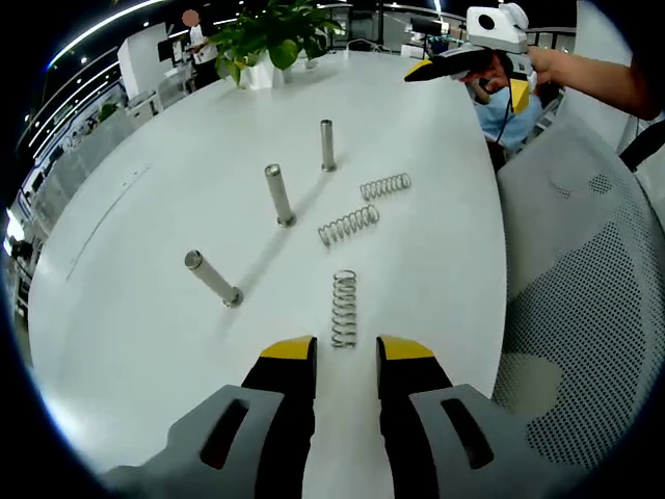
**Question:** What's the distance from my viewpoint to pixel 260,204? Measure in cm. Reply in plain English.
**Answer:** Looking through the camera, pixel 260,204 is about 20.6 centimeters away.

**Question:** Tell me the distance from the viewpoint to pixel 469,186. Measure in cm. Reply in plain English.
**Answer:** The z-distance from the camera to pixel 469,186 is 22.4 centimeters.

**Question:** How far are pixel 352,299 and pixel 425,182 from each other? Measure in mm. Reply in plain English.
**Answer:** Pixel 352,299 and pixel 425,182 sit about 156 millimeters from each other.

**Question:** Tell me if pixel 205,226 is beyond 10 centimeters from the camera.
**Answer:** yes

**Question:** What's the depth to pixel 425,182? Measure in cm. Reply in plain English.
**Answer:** Relative to the camera, pixel 425,182 sits at a depth of 22.5 centimeters.

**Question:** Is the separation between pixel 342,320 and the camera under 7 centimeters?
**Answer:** no

